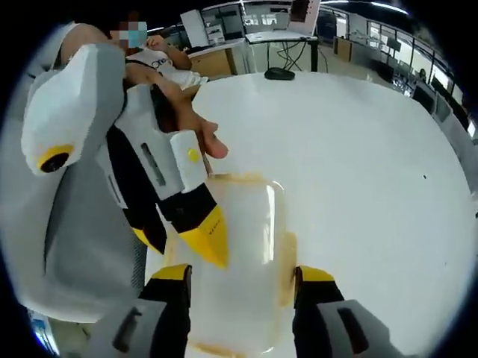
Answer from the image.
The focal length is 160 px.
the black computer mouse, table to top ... 0.031 m.
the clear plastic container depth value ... 0.156 m.
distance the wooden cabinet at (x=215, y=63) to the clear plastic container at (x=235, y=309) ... 1.876 m.
